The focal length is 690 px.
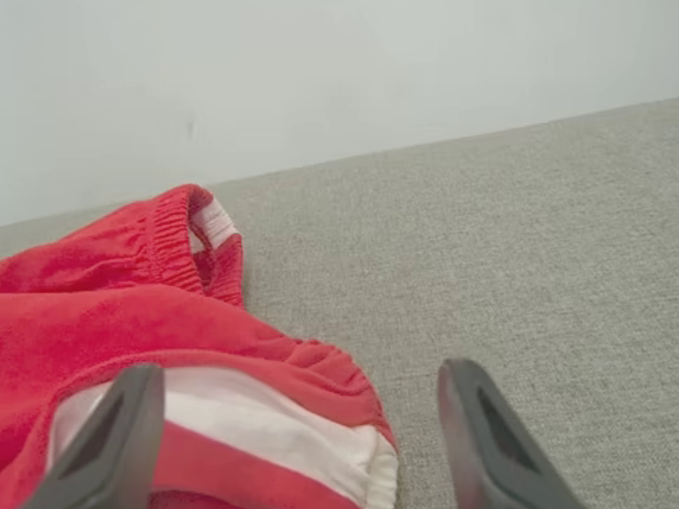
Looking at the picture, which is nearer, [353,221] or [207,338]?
[207,338]

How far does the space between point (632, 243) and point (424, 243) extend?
0.085 metres

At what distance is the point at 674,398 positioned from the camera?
0.662 feet

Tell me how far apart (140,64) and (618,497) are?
52.5 centimetres

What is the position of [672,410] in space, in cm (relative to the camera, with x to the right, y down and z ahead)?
(9.9, 4.6, 19.8)

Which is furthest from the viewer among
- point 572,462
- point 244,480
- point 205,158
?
point 205,158

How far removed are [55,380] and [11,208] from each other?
488 millimetres

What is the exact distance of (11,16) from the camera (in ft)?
1.880

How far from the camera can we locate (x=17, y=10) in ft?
1.875

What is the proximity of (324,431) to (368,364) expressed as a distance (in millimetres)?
79

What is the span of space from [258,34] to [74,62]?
0.507ft

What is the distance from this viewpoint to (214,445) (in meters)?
0.153

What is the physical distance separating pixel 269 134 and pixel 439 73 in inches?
5.96

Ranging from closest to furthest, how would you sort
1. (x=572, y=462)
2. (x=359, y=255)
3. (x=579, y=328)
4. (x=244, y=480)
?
(x=244, y=480) → (x=572, y=462) → (x=579, y=328) → (x=359, y=255)

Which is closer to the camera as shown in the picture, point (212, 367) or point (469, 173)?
point (212, 367)

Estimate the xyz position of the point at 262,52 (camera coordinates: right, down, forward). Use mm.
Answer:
(-62, -162, 586)

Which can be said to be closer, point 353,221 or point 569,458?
point 569,458

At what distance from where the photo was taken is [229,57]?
587mm

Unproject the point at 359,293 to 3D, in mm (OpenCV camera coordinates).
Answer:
(8, 16, 279)

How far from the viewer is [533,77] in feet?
1.949

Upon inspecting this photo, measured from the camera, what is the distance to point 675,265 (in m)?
0.261

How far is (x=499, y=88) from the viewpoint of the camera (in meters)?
0.598

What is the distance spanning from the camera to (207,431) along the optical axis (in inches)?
6.04
